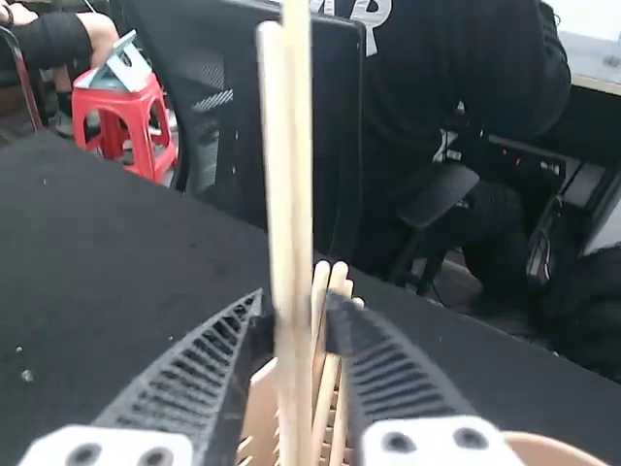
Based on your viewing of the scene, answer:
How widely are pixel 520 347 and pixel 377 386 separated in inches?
13.28

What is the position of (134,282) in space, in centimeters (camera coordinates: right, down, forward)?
(-16.0, 5.2, 41.5)

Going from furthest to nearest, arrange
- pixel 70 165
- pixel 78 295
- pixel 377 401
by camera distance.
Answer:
pixel 70 165
pixel 78 295
pixel 377 401

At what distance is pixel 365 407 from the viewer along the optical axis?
0.09 metres

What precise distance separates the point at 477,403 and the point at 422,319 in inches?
3.13

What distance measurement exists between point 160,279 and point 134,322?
5.3 cm

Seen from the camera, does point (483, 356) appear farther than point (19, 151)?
No

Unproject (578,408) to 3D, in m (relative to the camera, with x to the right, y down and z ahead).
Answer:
(0.207, 0.137, 0.333)

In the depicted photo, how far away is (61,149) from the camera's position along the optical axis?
58.0 centimetres

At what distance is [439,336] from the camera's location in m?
0.38

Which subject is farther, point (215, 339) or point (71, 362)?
point (71, 362)

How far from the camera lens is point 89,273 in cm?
42.0

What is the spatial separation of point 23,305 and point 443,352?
361 mm

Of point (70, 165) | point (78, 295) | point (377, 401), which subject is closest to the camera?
point (377, 401)

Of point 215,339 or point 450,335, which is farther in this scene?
point 450,335

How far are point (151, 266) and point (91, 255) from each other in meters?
0.06

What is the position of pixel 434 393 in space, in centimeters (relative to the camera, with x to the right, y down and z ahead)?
(2.5, 3.3, 8.7)

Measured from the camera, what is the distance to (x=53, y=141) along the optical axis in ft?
1.95

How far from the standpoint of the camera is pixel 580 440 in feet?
1.03

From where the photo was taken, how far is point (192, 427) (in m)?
0.08

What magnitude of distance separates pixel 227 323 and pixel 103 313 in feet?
1.05

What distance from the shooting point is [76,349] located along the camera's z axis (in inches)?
13.97

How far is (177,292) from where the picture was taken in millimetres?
407
